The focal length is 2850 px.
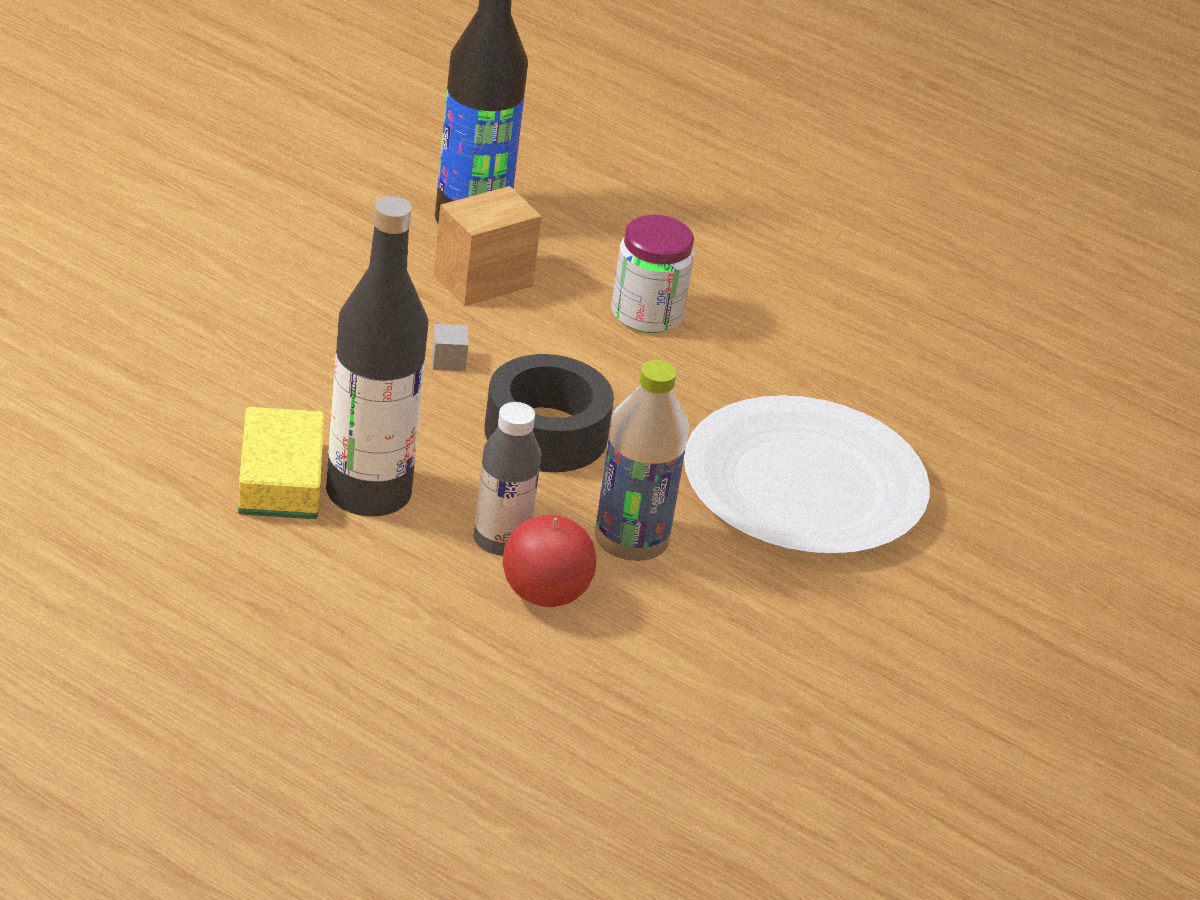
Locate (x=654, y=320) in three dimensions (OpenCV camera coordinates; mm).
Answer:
(52, -124, 2743)

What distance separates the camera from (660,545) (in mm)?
2493

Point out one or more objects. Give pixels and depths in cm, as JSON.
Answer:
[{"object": "jar", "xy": [653, 274], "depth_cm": 270.9}, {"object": "plate", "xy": [806, 474], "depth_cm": 260.8}]

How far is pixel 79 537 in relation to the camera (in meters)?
2.430

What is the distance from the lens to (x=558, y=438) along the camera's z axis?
2550mm

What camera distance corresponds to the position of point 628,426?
95.11 inches

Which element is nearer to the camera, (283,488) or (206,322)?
(283,488)

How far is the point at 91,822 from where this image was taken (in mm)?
2176

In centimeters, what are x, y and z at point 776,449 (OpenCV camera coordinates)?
(16.3, 0.0, 263.2)

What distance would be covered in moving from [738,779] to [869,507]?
1.250 ft

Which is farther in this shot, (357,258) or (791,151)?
(791,151)

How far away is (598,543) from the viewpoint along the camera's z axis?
98.55 inches

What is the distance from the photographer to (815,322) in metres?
2.805

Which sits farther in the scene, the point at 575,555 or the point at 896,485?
the point at 896,485

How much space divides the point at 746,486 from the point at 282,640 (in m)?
0.471

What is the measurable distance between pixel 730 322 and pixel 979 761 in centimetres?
61.4

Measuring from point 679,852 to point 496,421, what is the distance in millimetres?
509

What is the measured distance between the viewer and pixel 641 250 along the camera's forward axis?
2.702 meters
